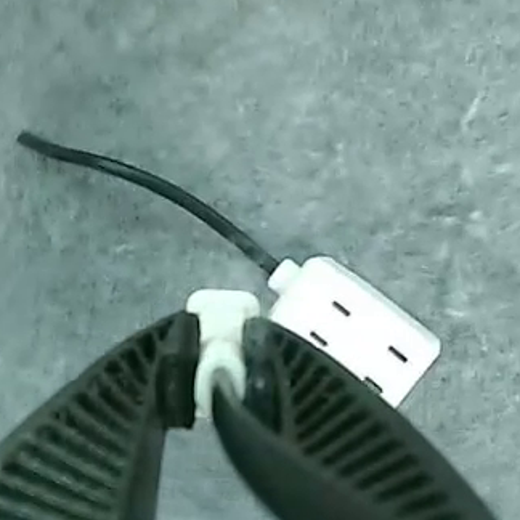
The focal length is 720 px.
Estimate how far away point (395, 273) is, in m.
0.23
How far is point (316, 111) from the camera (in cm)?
24.7
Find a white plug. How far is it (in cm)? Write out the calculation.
Position in the image: (328, 305)
Endpoints: (277, 270), (423, 375)
Size in the image = sqrt((423 - 277)**2 + (375 - 270)**2) = 180 px
Real size ~ 5.6 cm
Depth = focal length * real size / size in the image = 720 * 5.6 / 180 = 22.4 cm
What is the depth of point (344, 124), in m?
0.24
